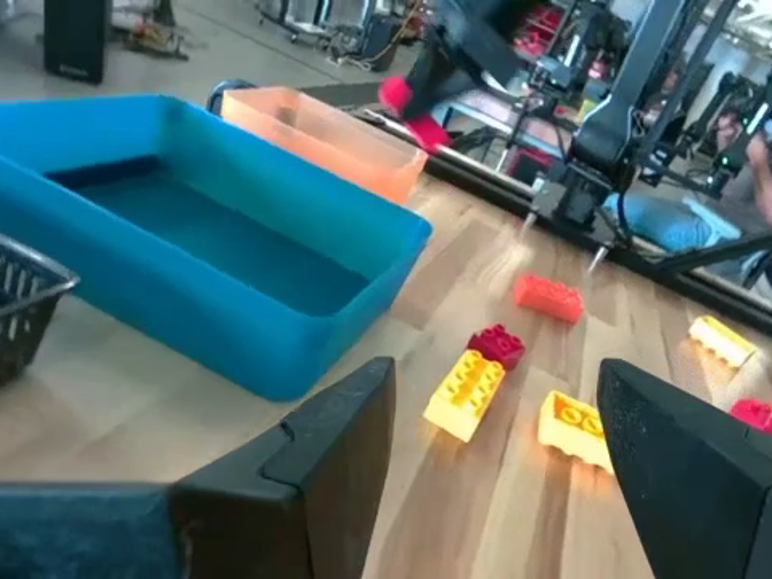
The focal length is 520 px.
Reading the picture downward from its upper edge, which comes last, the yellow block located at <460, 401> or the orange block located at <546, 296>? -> the yellow block
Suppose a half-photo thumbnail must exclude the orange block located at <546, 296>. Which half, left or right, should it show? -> left
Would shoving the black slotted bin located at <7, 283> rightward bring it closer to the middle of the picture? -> yes
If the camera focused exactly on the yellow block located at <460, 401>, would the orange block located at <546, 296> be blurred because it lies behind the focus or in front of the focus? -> behind the focus
